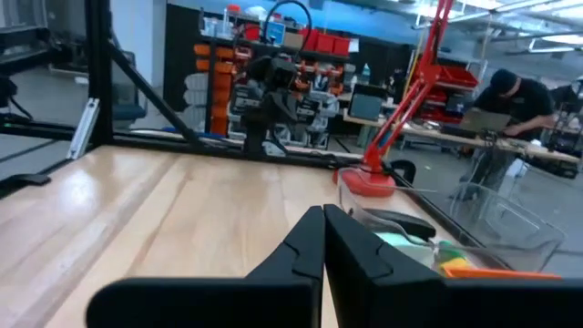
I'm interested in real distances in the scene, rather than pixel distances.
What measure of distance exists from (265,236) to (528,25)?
5733 millimetres

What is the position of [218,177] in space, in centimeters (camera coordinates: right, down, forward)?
(-15.8, 2.4, 62.7)

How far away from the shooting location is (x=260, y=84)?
605mm

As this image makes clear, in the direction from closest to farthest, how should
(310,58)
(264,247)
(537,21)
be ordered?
(264,247) → (310,58) → (537,21)

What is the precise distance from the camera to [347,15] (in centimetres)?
435.0

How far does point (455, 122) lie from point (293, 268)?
2798mm

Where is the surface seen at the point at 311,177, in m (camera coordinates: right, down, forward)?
(0.045, 0.028, 0.714)

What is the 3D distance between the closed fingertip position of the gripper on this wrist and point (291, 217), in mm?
402

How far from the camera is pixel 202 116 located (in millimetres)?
2756

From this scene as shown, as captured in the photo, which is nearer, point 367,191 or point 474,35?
point 367,191

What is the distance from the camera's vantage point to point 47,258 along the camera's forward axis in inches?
12.85

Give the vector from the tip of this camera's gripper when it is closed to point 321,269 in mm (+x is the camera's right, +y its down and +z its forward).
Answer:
(-5, 3, -47)

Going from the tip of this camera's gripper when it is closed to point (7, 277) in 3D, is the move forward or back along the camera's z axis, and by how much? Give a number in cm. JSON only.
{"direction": "forward", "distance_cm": 18.5}

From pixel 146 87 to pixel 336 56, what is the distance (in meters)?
1.769

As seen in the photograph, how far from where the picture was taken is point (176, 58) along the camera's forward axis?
166.34 inches

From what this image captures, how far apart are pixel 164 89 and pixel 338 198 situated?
14.281 ft

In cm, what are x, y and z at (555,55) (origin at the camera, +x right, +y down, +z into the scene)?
(393.3, -165.7, 436.6)

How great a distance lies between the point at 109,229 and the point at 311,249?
0.418 meters

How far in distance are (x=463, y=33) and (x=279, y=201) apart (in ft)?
17.612

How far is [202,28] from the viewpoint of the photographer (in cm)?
264.6

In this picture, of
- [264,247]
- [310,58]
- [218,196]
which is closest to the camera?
[264,247]

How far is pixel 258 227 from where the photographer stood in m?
0.460

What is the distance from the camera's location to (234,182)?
0.608m

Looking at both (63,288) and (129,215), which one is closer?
(63,288)

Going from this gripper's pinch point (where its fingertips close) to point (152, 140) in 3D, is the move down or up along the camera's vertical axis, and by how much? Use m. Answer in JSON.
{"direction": "up", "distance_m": 0.081}

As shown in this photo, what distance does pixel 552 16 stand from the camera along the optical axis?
422.9 cm

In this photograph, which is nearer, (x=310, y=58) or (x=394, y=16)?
(x=310, y=58)
